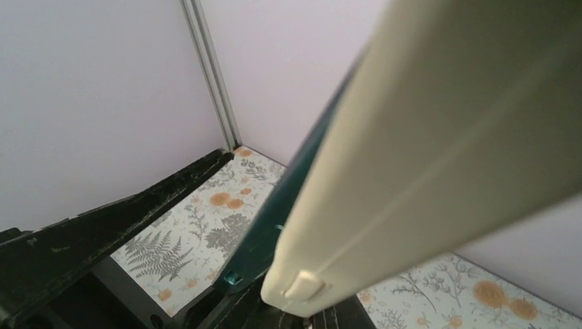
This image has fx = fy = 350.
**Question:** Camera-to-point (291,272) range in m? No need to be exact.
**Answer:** 0.07 m

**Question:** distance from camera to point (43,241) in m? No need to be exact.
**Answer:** 0.10 m

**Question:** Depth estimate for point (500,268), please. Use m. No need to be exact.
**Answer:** 0.47 m

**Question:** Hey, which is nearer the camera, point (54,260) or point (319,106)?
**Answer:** point (54,260)

